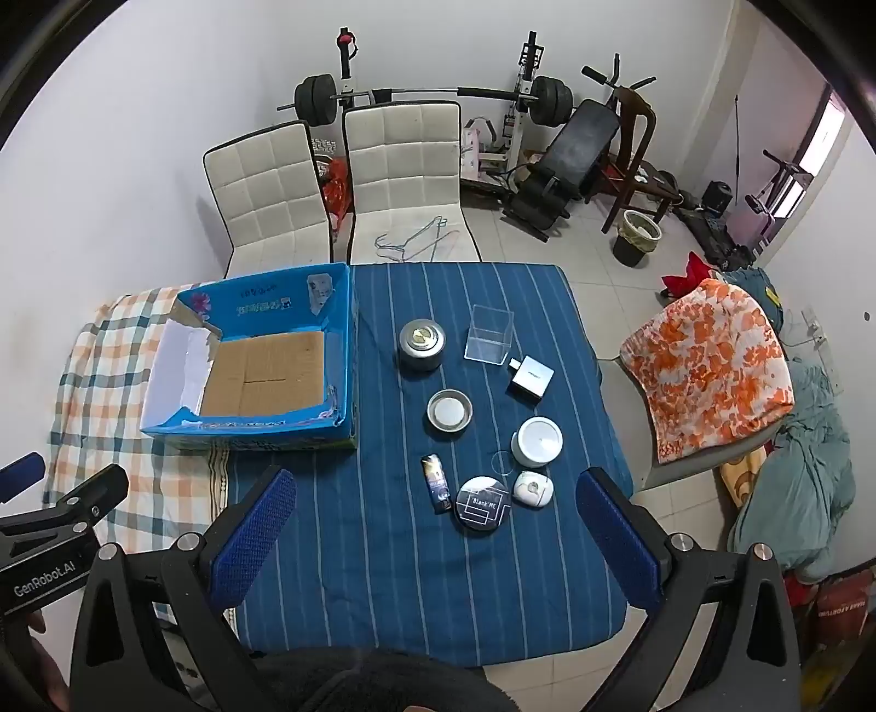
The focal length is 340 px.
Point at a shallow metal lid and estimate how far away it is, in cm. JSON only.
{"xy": [449, 411], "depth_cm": 47.3}
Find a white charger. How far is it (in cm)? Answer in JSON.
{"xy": [530, 377], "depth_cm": 49.0}
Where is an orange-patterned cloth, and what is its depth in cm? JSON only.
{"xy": [712, 362], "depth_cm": 57.2}
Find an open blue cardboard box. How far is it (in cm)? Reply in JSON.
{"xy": [343, 351], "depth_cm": 40.6}
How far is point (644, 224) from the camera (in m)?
1.498
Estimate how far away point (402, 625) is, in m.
0.348
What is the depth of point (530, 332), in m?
0.558
